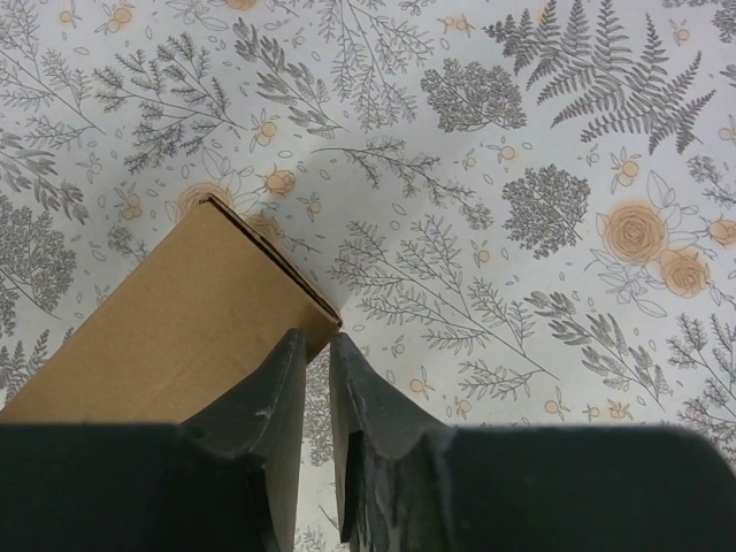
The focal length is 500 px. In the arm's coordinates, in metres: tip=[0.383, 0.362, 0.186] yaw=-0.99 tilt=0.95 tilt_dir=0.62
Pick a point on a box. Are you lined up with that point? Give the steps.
Box: pixel (184, 328)
Going straight down, the gripper lands at: (317, 342)
Error right in the picture ≈ -0.041 m
Error up in the picture ≈ 0.004 m
Picture right, in the arm's axes = (cos(yaw), sin(yaw)) = (cos(-0.99), sin(-0.99)) = (0.549, -0.836)
Picture up, in the arm's axes = (-sin(yaw), cos(yaw)) = (0.836, 0.549)
Move = error right × picture right + error up × picture up = -0.041 × (0.549, -0.836) + 0.004 × (0.836, 0.549) = (-0.019, 0.036) m
Goal = tip + move = (0.383, 0.362) + (-0.019, 0.036) = (0.364, 0.398) m
Distance to move = √((-0.019)² + 0.036²) = 0.041 m
Lined up (within 0.02 m)? 0.041 ≥ 0.02, so no
